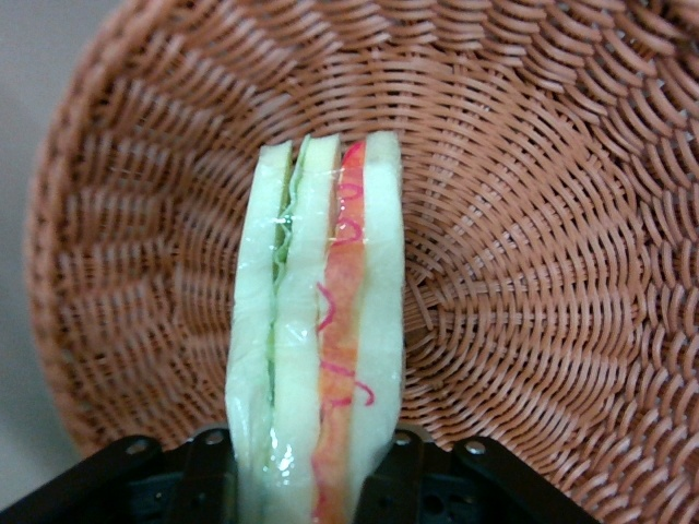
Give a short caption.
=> Gripper holding a wrapped sandwich above a wicker basket
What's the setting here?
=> A gripper is holding a wrapped sandwich over a woven wicker basket.
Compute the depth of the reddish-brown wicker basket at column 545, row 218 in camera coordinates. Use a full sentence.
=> The estimated depth of the reddish-brown wicker basket at column 545, row 218 from the camera is 18 cm.
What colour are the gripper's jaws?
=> The gripper's jaws are black.
